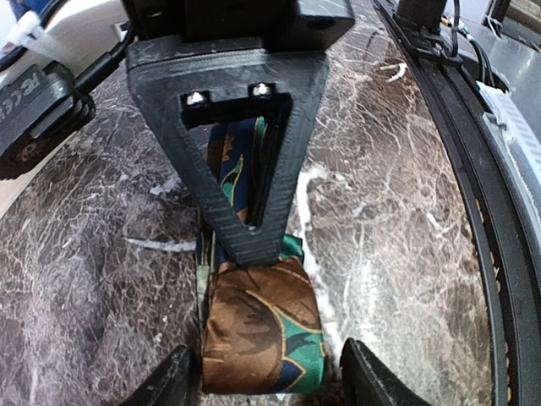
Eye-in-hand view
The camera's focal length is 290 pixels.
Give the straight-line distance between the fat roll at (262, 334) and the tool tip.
17mm
